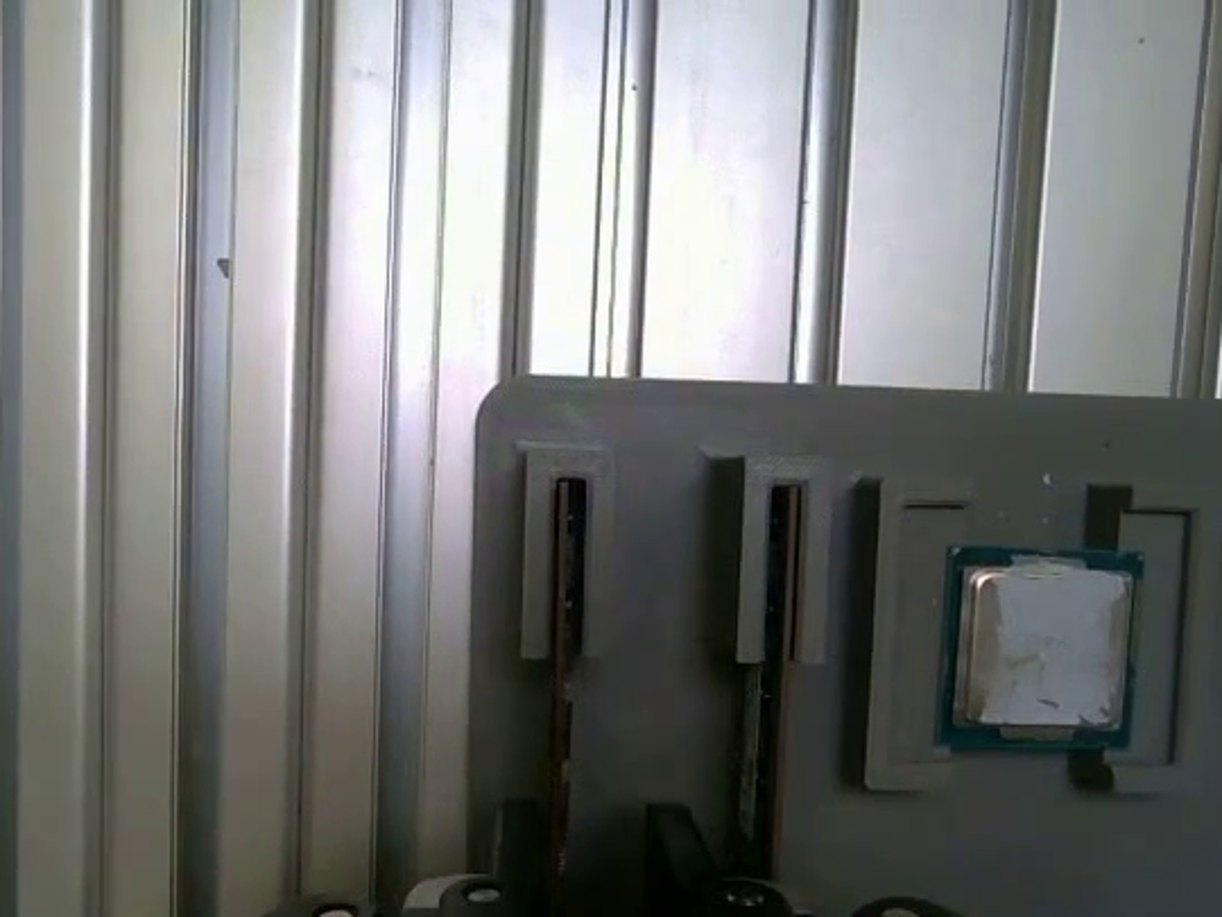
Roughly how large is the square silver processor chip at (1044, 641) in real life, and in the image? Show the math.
Actual size: about 3.1 cm
Edge pixels: (1039, 728), (1049, 558)
Size in pixels = sqrt((1049 - 1039)^2 + (728 - 558)^2) = 170 px
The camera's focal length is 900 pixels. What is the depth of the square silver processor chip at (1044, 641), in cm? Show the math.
Distance = focal length * actual size / size in pixels = 900 * 3.1 / 170 = 16.4 cm
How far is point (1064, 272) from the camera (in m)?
0.174
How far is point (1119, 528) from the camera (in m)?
0.161
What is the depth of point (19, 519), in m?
0.172
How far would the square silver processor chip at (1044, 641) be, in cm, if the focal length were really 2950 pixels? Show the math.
Distance = focal length * actual size / size in pixels = 2950 * 3.1 / 170 = 53.8 cm
